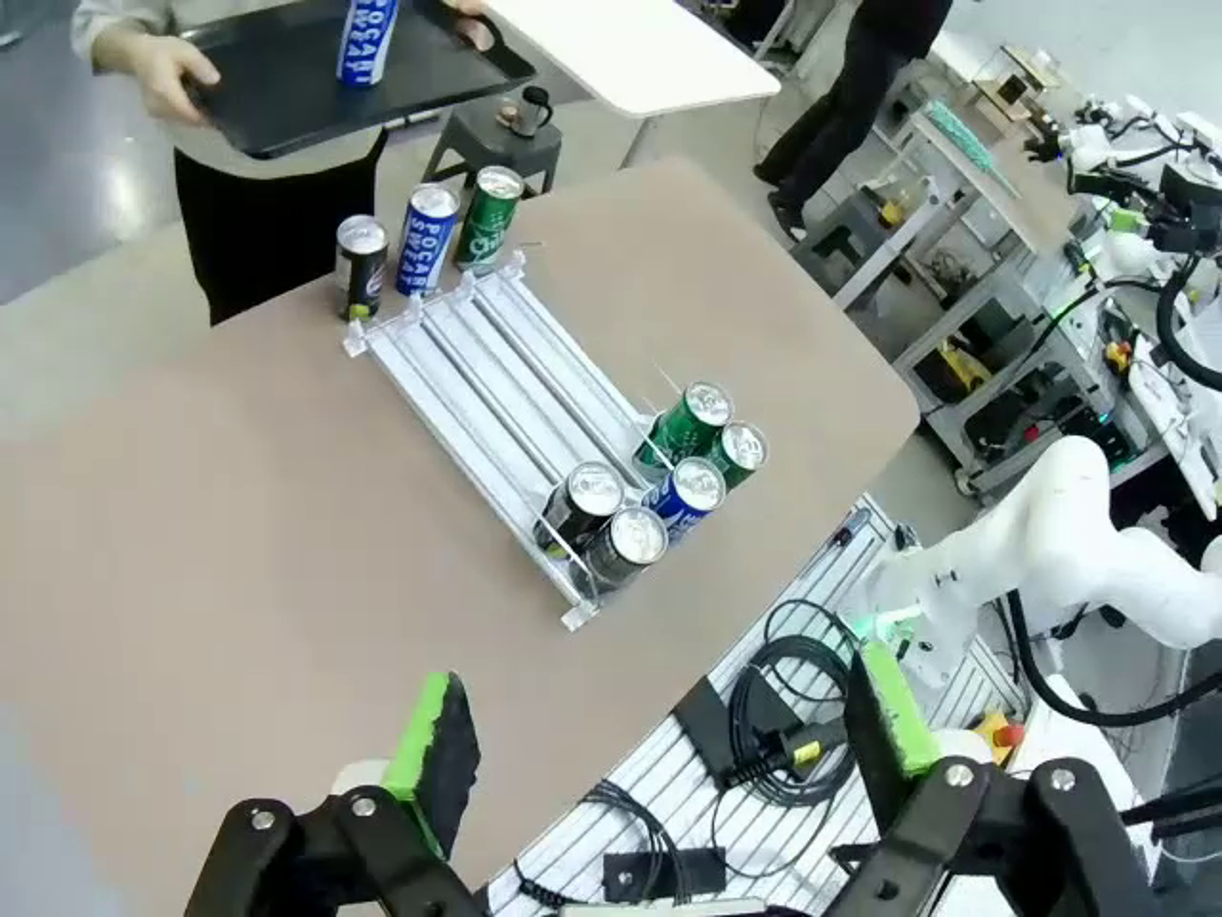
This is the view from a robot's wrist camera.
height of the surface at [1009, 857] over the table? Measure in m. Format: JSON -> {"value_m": 0.545}
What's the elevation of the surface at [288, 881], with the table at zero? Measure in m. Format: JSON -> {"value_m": 0.500}
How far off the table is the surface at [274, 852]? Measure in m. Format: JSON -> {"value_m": 0.501}
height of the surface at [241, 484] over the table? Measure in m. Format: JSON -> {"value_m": 0.000}
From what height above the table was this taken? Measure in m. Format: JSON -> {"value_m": 0.615}
